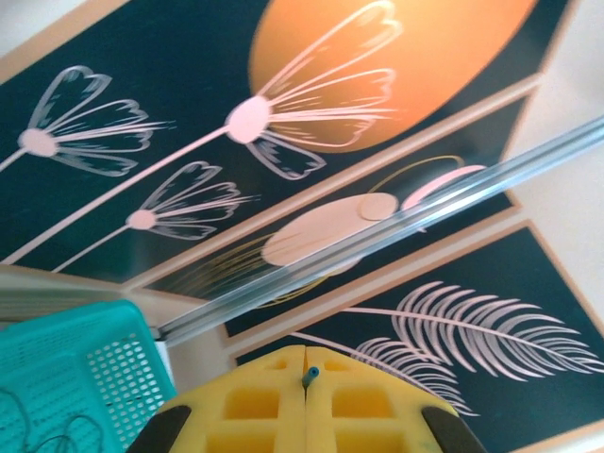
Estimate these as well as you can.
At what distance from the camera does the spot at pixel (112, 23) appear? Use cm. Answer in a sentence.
The distance from the camera to the spot at pixel (112, 23) is 21.4 cm.
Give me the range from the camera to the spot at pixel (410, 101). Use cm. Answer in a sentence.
Measured from the camera, the spot at pixel (410, 101) is 39.4 cm away.
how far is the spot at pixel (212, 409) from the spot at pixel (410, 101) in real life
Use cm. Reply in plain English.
Straight-line distance, the spot at pixel (410, 101) to the spot at pixel (212, 409): 39.2 cm.
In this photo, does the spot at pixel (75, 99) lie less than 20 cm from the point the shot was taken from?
No
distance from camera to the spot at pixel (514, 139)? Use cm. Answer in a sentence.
In this image, the depth of the spot at pixel (514, 139) is roughly 59.2 cm.
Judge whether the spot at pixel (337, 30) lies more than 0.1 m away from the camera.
Yes
